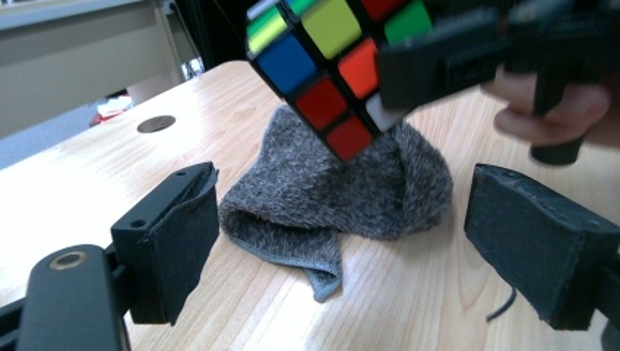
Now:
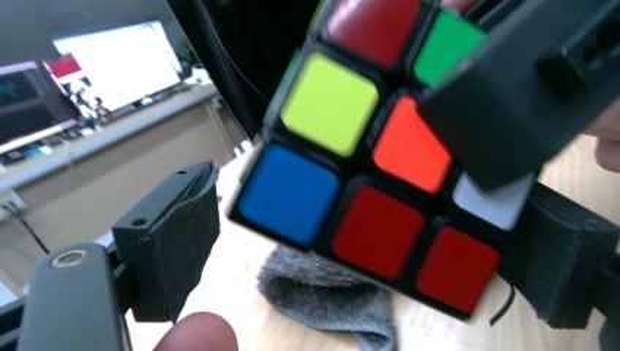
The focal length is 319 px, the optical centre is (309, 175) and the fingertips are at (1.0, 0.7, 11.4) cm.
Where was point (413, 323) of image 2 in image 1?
[357, 267]
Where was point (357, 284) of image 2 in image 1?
[314, 227]
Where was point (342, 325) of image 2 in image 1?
[296, 261]
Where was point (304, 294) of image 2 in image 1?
[261, 230]
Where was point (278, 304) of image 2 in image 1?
[233, 235]
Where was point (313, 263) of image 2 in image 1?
[277, 203]
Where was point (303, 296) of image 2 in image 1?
[260, 231]
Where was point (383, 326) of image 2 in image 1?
[333, 267]
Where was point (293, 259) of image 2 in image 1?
[257, 196]
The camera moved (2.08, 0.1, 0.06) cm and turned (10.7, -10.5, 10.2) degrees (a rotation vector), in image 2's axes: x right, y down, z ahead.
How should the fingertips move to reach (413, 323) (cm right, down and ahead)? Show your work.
Match in image 1: (357, 267)
Lens distortion: small
Without the rotation = (357, 267) rotated by (-10.7, 10.5, -10.2) degrees = (449, 326)
Parallax in x = 449 − 413 = 36 px
Pixels from centre = 449 − 309 = 140 px
Depth = (focal length × move right − pixels from centre × move ahead) ÷ parallax = (319 × 2.08 − 140 × 0.06) ÷ 36 = (663.52 − 8.4) ÷ 36 = 655.12 ÷ 36 = 18.2 cm
Right of the camera = (x − centre x) × depth ÷ focal length = (413 − 309) × 18.2 ÷ 319 = 5.9 cm
Down from the camera = (y − centre y) × depth ÷ focal length = (323 − 175) × 18.2 ÷ 319 = 8.4 cm
Offset = (right, down, depth) − fingertips = (5.9, 8.4, 18.2) − (1.0, 0.7, 11.4) = (4.9, 7.7, 6.8) cm
Would the fingertips close on that exact spot? no
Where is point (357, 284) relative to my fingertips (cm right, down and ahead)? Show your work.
Match in image 1: (314, 227)
Lens distortion: small
Without the rotation = (314, 227) rotated by (-10.7, 10.5, -10.2) degrees = (390, 285)
Parallax in x = 390 − 357 = 33 px
Pixels from centre = 390 − 309 = 81 px
Depth = (focal length × move right − pixels from centre × move ahead) ÷ parallax = (319 × 2.08 − 81 × 0.06) ÷ 33 = (663.52 − 4.86) ÷ 33 = 658.66 ÷ 33 = 20.0 cm
Right of the camera = (x − centre x) × depth ÷ focal length = (357 − 309) × 20.0 ÷ 319 = 3.0 cm
Down from the camera = (y − centre y) × depth ÷ focal length = (284 − 175) × 20.0 ÷ 319 = 6.8 cm
Offset = (right, down, depth) − fingertips = (3.0, 6.8, 20.0) − (1.0, 0.7, 11.4) = (2.0, 6.1, 8.6) cm
Would the fingertips close on that exact spot? no
